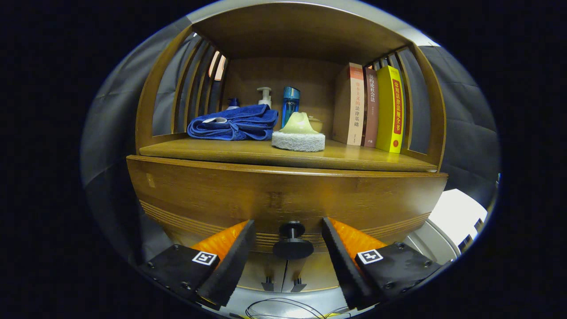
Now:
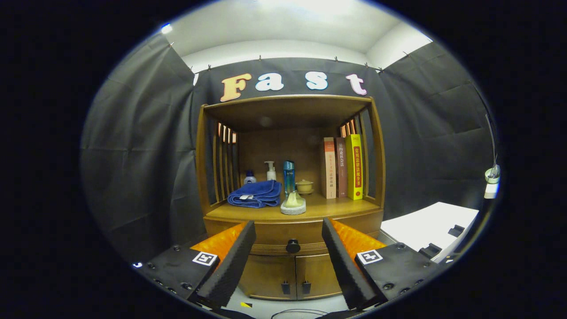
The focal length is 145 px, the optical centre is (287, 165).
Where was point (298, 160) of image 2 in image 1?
[305, 92]
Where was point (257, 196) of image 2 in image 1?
[232, 121]
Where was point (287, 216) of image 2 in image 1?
[283, 155]
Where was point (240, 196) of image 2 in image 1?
[204, 120]
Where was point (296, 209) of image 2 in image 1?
[306, 138]
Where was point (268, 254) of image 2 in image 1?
hidden
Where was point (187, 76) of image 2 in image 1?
out of view
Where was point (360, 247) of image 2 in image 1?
on the gripper
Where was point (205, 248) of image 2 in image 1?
on the gripper
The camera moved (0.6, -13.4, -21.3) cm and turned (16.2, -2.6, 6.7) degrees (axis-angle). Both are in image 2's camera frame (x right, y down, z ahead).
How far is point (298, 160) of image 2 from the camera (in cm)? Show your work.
Match in image 1: (305, 92)
Lens distortion: too large to triangulate
Estimated depth ≈ 73.6 cm
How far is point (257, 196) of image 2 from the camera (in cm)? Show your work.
Match in image 1: (232, 121)
Lens distortion: too large to triangulate
Estimated depth ≈ 48.9 cm
